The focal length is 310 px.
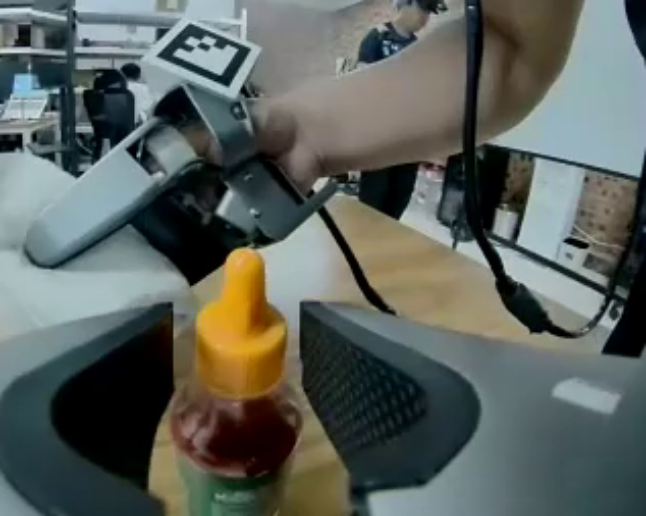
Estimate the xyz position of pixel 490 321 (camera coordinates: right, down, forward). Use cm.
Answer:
(20.5, 8.4, 39.4)

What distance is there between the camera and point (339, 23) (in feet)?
12.452

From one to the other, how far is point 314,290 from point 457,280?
0.217 metres

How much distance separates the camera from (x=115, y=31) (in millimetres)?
2516

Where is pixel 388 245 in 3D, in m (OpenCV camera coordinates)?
(0.112, -0.019, 0.555)

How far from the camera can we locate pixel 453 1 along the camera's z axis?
2.450 meters

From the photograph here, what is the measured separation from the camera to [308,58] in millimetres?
4552

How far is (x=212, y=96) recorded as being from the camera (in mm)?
154

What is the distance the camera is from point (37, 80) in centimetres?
148.2

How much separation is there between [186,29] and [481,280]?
49.8 centimetres

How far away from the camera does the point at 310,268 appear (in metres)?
0.454

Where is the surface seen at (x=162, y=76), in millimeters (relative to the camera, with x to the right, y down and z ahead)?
(-94, -105, 144)

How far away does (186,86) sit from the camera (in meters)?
0.144

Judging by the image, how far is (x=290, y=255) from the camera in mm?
476

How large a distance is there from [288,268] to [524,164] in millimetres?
2755
